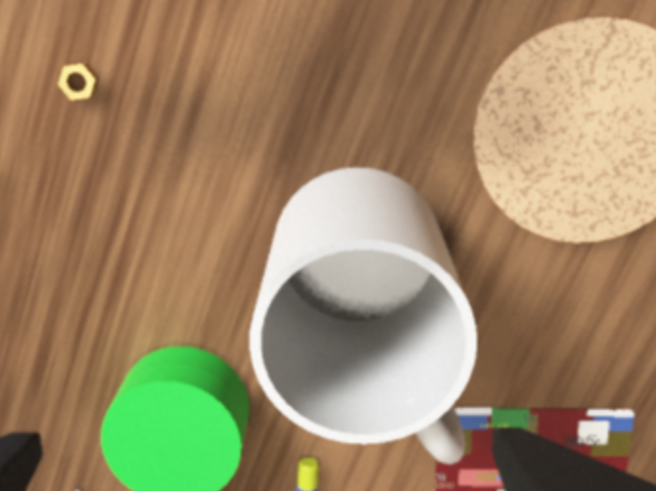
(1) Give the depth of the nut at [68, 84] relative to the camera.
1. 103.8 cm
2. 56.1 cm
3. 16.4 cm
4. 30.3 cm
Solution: 4.
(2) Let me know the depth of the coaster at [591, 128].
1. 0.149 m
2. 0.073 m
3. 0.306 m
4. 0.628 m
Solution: 3.
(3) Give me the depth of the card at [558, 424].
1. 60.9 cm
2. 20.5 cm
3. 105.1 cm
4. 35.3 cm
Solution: 4.
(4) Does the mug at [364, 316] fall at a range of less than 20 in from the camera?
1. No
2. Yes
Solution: 2.
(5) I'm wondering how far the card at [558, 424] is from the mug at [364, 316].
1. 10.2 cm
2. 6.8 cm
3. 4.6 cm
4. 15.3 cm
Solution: 1.
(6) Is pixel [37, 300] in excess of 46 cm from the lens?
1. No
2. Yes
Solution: 1.
